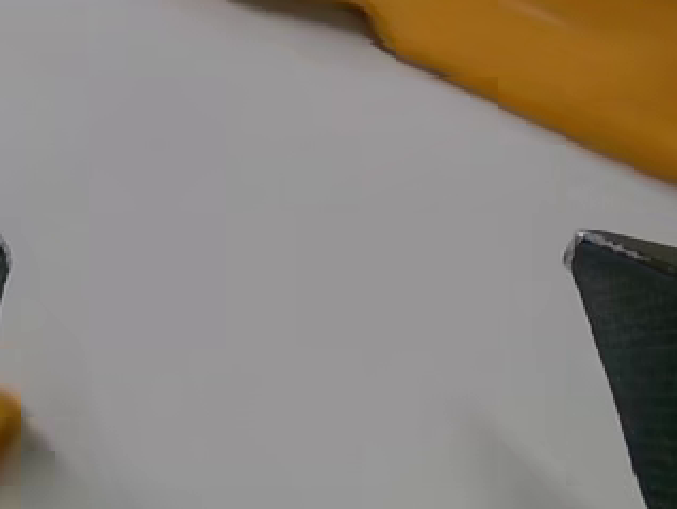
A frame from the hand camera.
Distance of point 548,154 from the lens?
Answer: Approx. 22.9 cm
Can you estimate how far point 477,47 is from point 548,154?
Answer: Approx. 3.8 cm
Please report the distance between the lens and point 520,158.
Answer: Approx. 22.4 cm
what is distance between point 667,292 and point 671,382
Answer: Approx. 0.9 cm
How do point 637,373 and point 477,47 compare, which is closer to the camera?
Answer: Point 637,373
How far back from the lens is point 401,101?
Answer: Approx. 22.9 cm
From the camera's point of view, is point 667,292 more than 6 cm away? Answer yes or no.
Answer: Yes
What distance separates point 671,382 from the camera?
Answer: Approx. 8.8 cm
